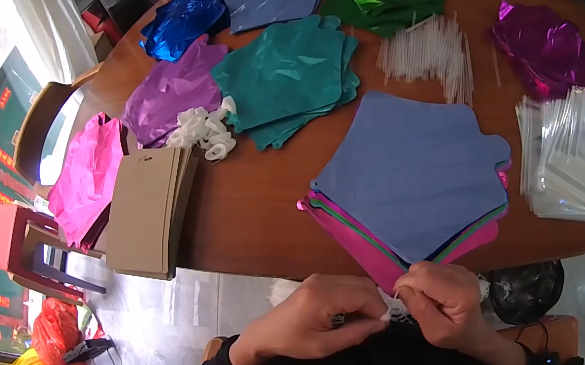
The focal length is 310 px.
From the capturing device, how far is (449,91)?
412 millimetres

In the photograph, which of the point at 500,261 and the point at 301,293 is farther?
the point at 500,261

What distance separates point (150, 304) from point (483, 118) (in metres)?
1.426

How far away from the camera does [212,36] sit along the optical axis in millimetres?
581

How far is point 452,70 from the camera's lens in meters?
0.422

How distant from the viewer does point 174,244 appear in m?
0.395

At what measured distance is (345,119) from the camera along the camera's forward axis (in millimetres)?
444

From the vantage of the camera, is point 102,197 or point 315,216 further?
point 102,197

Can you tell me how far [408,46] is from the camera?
459mm

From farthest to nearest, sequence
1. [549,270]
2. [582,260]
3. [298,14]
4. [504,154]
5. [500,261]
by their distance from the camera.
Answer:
[582,260], [549,270], [298,14], [504,154], [500,261]

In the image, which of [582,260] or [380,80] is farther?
[582,260]

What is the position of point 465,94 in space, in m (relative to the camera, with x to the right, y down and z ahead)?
(0.261, -0.134, 0.407)

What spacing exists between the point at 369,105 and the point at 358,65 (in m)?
0.093

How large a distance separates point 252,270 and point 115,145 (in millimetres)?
352

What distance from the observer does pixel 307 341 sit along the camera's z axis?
0.231 m

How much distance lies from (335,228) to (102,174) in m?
0.427

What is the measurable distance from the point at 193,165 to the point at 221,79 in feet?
0.537

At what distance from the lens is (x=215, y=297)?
1.186 metres

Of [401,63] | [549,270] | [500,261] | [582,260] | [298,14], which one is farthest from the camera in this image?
[582,260]

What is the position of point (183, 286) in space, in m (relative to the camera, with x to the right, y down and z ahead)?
(-0.476, 0.439, 1.217)

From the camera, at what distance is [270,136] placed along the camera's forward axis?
1.458 ft

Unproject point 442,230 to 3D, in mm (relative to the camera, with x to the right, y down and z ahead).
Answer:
(175, 59, 335)

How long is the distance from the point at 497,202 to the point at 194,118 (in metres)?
0.440
